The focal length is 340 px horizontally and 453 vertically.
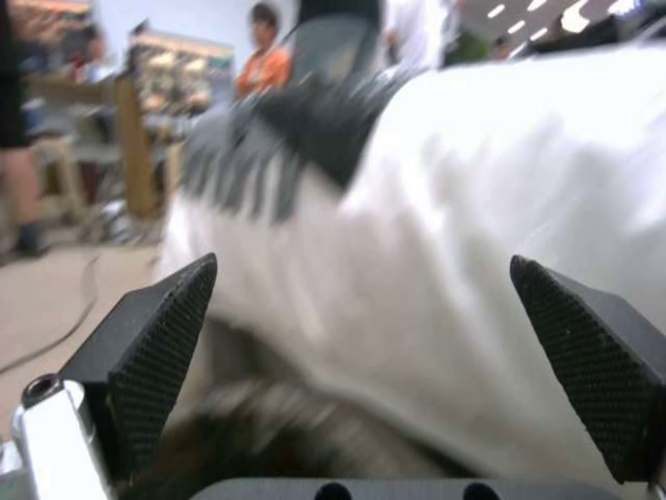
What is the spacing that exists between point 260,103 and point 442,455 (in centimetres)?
39.1

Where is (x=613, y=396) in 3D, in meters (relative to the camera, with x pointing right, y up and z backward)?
(0.066, -0.026, -0.082)

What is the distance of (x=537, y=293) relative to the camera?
0.360 ft

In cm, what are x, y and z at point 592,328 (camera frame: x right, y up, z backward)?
(6.5, -1.5, -8.6)

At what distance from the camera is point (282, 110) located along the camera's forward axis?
418 mm

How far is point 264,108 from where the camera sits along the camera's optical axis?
45.5cm

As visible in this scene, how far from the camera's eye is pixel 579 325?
3.60 inches

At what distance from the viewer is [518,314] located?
200mm

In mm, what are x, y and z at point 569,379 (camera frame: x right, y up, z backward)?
(67, -28, -97)

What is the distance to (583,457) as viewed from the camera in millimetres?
197

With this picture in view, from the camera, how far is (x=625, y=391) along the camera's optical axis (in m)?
0.078

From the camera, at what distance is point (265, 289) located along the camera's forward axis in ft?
1.551

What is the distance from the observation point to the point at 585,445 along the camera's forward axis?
0.195 metres
